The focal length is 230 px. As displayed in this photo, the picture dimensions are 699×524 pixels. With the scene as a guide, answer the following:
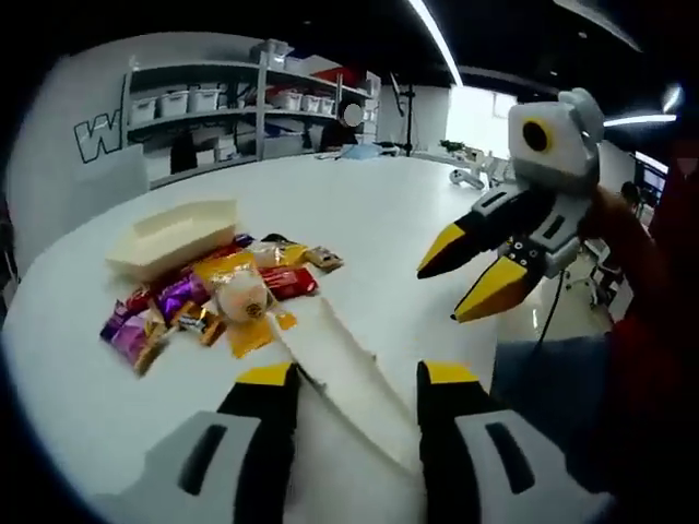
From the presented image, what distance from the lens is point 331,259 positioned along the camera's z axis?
22.1cm

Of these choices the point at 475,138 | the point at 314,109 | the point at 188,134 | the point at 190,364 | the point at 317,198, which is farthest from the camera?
the point at 475,138

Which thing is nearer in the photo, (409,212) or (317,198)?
(409,212)

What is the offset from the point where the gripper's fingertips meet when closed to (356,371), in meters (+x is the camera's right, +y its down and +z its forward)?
(0.004, 0.014, 0.000)

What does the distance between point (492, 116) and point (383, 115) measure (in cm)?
257.5

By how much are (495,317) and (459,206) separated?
34.5 cm

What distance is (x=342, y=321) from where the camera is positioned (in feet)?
0.526

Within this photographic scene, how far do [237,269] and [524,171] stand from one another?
23.5 centimetres

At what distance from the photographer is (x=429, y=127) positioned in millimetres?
4545

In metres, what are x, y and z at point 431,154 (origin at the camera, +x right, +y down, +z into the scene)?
(1.169, -1.617, 3.034)

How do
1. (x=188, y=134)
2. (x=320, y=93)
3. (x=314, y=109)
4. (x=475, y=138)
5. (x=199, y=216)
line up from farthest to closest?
(x=475, y=138) → (x=320, y=93) → (x=314, y=109) → (x=188, y=134) → (x=199, y=216)

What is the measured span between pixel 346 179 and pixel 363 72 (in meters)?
4.798

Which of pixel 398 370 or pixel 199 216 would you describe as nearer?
pixel 398 370

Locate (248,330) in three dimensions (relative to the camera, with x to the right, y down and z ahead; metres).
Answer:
(-0.072, 0.046, 0.140)

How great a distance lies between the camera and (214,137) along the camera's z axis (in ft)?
6.814

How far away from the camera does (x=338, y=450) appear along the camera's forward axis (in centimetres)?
8.2

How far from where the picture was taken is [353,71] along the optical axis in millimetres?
3433

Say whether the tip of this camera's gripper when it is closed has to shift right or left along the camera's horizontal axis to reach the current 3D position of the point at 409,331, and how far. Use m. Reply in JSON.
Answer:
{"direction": "right", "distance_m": 0.041}

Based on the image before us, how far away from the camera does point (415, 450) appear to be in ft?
0.266

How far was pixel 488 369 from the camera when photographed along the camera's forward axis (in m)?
0.120

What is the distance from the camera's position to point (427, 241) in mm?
284

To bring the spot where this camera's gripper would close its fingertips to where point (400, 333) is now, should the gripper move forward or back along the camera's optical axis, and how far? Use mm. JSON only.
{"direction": "forward", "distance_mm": 28}

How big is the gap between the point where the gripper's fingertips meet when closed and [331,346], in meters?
0.020

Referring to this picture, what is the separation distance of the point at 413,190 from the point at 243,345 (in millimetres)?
519

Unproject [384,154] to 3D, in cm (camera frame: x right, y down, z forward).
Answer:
(22.6, -78.4, 153.1)

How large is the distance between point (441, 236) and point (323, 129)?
2313 millimetres

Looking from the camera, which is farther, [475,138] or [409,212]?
[475,138]
